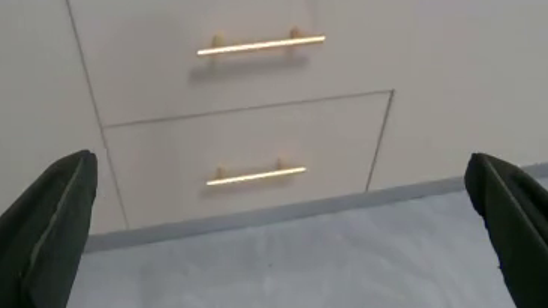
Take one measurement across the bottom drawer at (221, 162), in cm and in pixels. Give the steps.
Physical span ≈ 42.4 cm
Endpoints: (119, 178), (376, 140)
Apparent span = √((376 − 119)² + (178 − 140)²) = 260 px
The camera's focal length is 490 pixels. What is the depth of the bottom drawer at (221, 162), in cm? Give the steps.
Distance from the camera = focal length × physical span / apparent span = 490 × 42.4 / 260 = 79.9 cm
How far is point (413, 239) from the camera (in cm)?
89.6
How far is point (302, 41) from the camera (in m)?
0.628
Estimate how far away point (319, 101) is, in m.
0.731
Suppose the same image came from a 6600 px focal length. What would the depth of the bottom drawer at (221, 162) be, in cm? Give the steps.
Distance from the camera = focal length × physical span / apparent span = 6600 × 42.4 / 260 = 1076.3 cm
